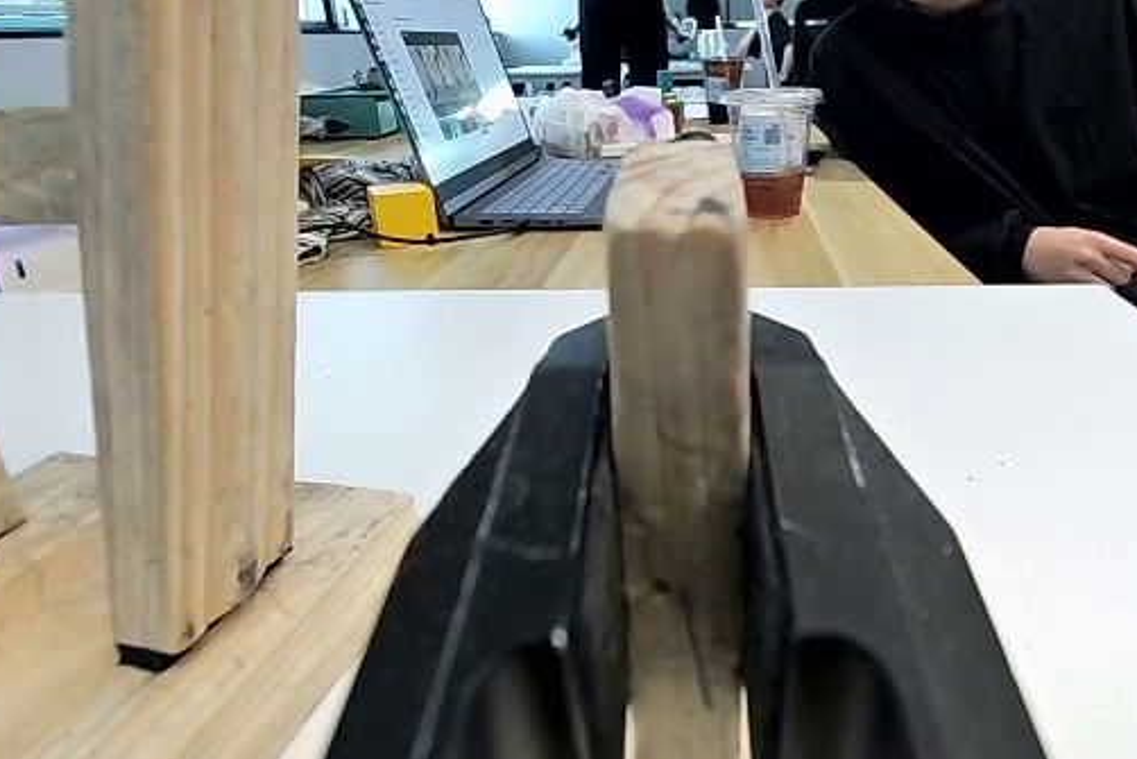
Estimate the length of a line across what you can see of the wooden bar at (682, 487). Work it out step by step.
Real size ≈ 1.2 cm
Opposite edges: (618, 489), (743, 487)
Size in the image = √((743 - 618)² + (489 - 487)²) = 125 px
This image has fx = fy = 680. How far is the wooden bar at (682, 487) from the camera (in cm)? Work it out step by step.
Distance from the camera = focal length · real size / size in the image = 680 · 1.2 / 125 = 6.5 cm
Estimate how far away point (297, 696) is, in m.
0.142
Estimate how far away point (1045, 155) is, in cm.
82.1
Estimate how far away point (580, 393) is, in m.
0.071
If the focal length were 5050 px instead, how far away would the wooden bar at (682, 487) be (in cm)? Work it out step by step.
Distance from the camera = focal length · real size / size in the image = 5050 · 1.2 / 125 = 48.5 cm
